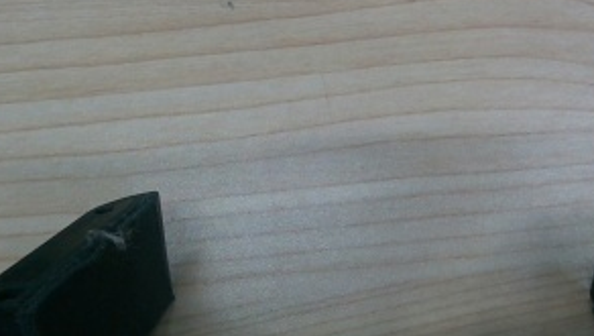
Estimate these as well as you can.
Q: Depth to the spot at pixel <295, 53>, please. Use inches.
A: 5.1 inches.
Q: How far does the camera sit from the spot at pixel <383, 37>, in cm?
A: 12.9 centimetres.
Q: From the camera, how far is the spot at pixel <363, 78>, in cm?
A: 12.2 centimetres.
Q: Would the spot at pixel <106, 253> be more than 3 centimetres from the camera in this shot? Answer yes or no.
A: Yes.
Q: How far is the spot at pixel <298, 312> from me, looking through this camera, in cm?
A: 9.4 centimetres.
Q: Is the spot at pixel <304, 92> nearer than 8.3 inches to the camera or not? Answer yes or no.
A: Yes.
